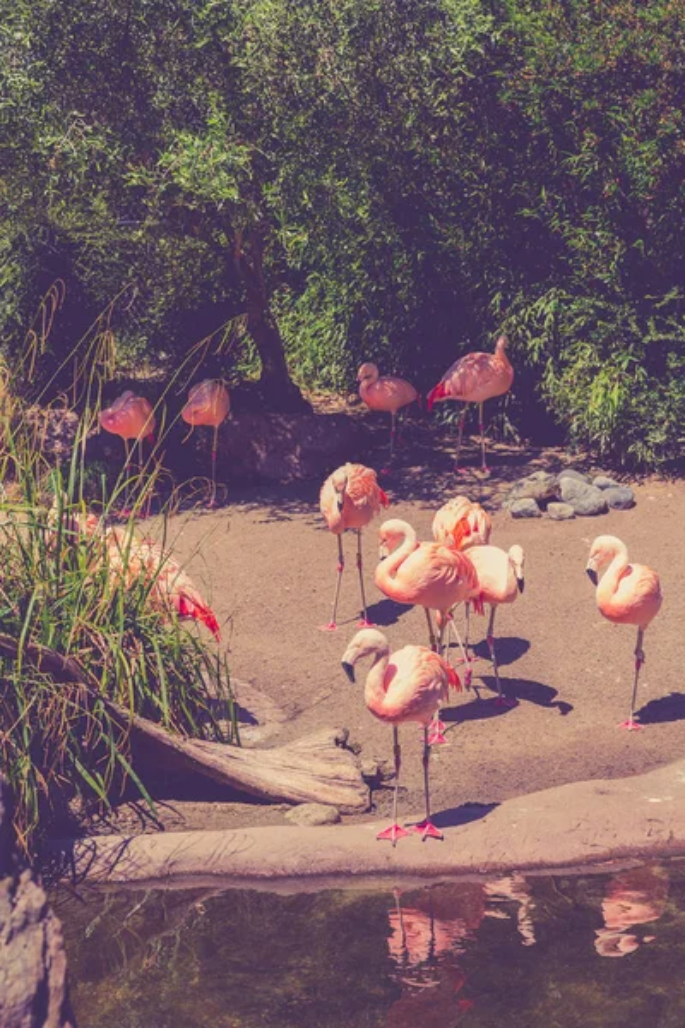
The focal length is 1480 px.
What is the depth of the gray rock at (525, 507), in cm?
1030.5
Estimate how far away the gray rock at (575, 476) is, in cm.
1069.5
